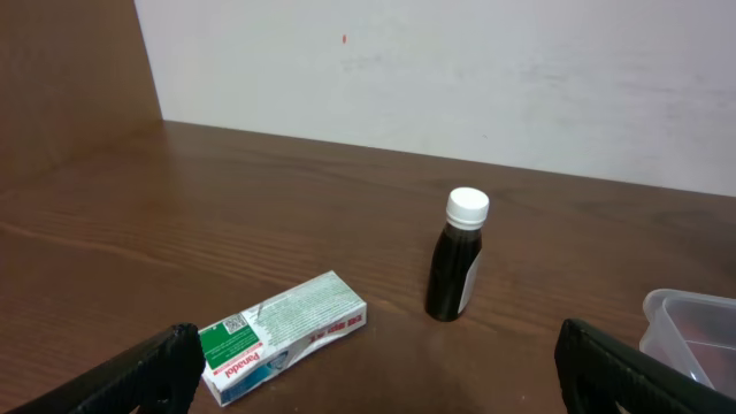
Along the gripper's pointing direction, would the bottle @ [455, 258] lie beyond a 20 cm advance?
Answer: No
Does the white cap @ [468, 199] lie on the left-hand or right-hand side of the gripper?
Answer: Going by the photo, right.
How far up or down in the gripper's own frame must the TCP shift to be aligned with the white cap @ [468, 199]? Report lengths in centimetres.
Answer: The TCP, moving up or down in the gripper's own frame to center on the white cap @ [468, 199], needs to go 4.2 cm down.
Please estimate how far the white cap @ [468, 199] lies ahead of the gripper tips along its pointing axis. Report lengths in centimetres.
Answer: Still 17.7 cm.
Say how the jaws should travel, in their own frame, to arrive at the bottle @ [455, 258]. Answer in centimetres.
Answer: The TCP reaches the bottle @ [455, 258] after a tool-frame translation of 6.6 cm to the right, 8.9 cm down and 17.0 cm forward.
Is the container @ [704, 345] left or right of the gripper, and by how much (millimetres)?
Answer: Close to 202 mm to the right.
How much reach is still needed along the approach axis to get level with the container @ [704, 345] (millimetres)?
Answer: Close to 94 mm.
